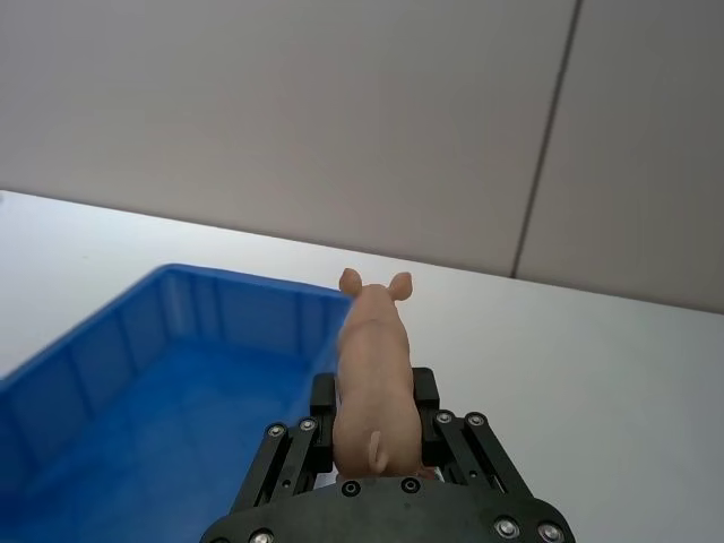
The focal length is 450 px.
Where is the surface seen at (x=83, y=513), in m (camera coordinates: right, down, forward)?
(-0.166, 0.144, 0.264)

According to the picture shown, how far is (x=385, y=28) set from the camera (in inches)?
18.41

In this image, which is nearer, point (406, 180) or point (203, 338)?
point (203, 338)

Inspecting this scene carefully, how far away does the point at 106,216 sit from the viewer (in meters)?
0.632

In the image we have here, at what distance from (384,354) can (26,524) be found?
0.255m

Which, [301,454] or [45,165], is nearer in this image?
[301,454]

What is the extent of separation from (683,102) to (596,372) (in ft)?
0.901

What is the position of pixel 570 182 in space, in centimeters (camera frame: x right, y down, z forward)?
(23.2, -9.9, 48.9)

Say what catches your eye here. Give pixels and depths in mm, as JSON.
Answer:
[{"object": "box", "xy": [226, 285], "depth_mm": 373}, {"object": "doll", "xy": [367, 373], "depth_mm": 148}]

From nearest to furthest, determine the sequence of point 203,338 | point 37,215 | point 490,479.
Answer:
point 490,479 < point 203,338 < point 37,215

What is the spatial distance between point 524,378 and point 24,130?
0.742m

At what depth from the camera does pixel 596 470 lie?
316 mm

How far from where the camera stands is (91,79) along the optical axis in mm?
575

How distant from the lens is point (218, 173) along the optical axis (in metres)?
0.595

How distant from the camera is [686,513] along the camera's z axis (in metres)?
0.290

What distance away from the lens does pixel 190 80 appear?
546 millimetres

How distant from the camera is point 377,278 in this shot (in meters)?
0.531

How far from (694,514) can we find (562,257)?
298 millimetres
